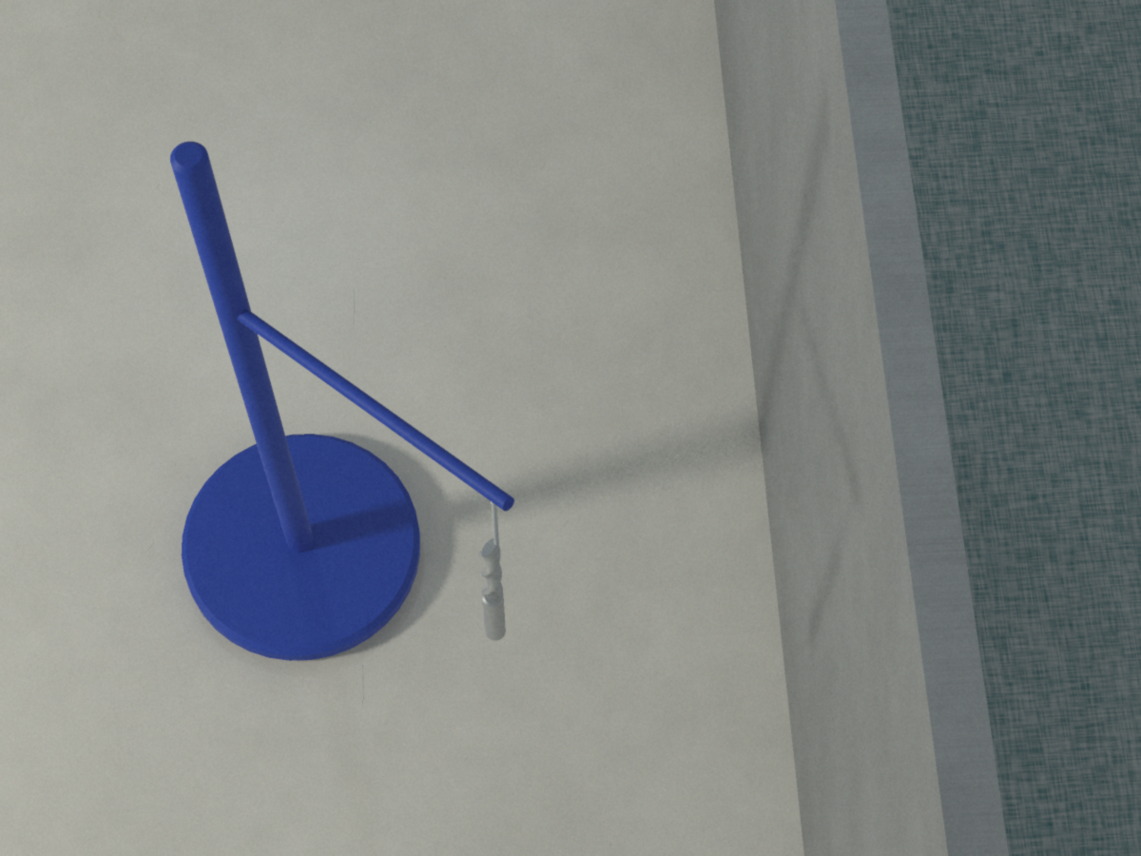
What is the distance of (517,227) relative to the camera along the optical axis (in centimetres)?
124.9

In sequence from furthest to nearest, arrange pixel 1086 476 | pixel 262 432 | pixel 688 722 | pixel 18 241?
pixel 1086 476
pixel 18 241
pixel 688 722
pixel 262 432

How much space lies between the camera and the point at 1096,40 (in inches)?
82.53

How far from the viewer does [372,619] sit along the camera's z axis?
1.14 m

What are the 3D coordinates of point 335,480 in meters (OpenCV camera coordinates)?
(-0.124, 0.028, 1.170)

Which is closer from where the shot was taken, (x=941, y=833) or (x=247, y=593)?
(x=941, y=833)

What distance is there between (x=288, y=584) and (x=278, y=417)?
0.529 ft

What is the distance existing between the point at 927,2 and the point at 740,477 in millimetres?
1052

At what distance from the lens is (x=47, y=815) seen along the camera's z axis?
3.640ft

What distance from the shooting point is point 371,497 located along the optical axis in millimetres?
1166

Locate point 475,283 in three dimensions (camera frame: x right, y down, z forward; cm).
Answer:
(-5.3, -8.0, 123.4)

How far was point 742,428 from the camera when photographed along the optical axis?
1.20m

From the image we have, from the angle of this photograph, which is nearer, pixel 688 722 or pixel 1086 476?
pixel 688 722

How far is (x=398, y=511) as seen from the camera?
3.815 feet

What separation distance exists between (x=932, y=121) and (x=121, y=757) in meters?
1.18

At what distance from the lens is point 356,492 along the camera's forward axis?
3.829ft

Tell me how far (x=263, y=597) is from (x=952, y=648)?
1.581 feet

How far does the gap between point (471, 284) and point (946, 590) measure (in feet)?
1.71

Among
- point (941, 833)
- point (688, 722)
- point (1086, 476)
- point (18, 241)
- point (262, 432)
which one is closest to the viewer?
point (941, 833)

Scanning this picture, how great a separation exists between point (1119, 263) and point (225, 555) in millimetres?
1104

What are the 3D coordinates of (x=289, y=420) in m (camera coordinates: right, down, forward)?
(-0.152, -0.004, 1.199)

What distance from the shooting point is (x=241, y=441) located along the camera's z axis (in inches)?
47.00
